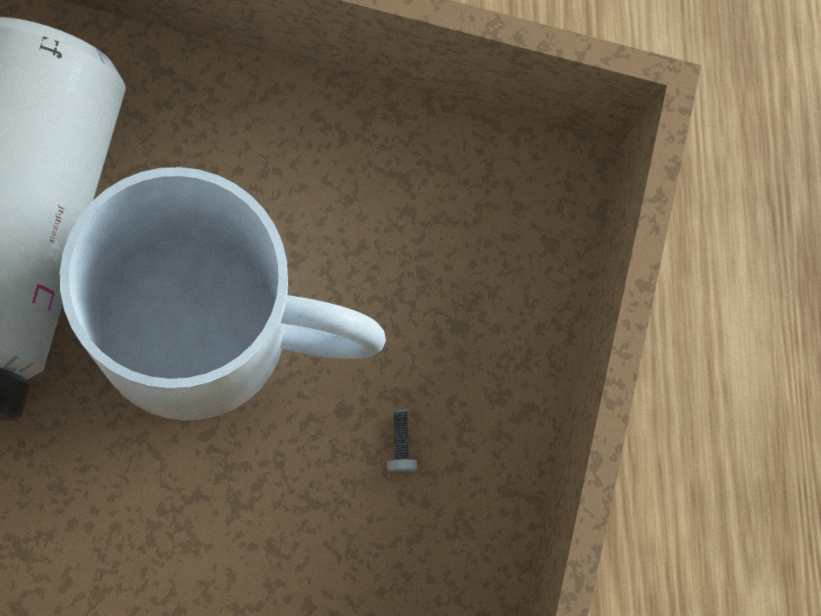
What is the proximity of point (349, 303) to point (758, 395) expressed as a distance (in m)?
0.17

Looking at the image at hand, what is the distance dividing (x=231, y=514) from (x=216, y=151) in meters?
0.14

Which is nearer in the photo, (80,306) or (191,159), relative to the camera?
(80,306)

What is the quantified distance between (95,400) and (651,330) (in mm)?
221

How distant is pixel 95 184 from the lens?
0.54m

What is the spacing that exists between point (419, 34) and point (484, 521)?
0.19 metres

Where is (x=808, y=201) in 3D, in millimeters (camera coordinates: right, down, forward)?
(165, -44, 607)

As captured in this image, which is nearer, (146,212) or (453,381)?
(146,212)

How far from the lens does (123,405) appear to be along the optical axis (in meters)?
0.56

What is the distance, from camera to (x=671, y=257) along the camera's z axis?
0.60 metres

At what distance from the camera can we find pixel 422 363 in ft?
1.89

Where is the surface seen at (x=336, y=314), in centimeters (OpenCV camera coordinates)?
(-2.5, 0.2, 49.6)

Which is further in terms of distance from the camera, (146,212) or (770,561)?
(770,561)

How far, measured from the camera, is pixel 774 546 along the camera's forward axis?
0.58 meters

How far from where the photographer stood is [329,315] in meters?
0.50

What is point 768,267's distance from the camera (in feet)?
1.97

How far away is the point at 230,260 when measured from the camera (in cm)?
57.3

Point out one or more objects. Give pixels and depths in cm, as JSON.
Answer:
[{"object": "bolt", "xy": [401, 445], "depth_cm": 56.2}]
